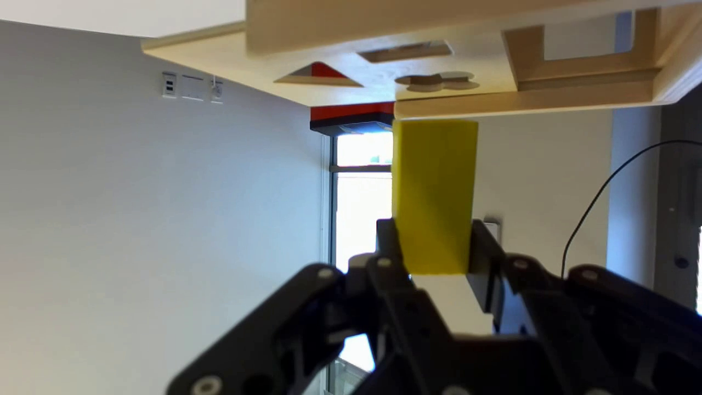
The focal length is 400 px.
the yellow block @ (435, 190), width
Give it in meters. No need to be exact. about 0.03 meters
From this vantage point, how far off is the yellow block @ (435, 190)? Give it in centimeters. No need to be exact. about 16 centimeters
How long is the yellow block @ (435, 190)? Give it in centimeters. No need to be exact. about 6 centimeters
